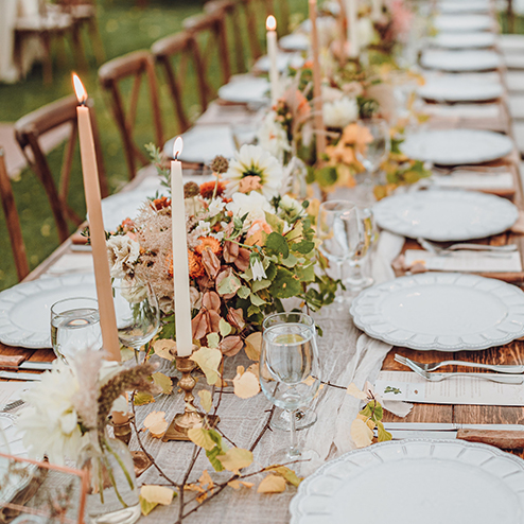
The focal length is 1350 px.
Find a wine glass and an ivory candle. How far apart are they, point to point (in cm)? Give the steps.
Wine glass: pixel (290, 371), depth: about 153.6 cm
Ivory candle: pixel (97, 225), depth: about 139.9 cm
Difference in the image plane: about 25.2 cm
Depth difference = 153.6 - 139.9 = 13.7 cm
Total distance = sqrt(difference in the image plane^2 + depth difference^2) = sqrt(25.2^2 + 13.7^2) = 28.7 cm
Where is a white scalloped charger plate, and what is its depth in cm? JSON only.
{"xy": [430, 521], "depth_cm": 139.7}
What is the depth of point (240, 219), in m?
1.75
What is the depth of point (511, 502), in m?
1.43
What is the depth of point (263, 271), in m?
1.72
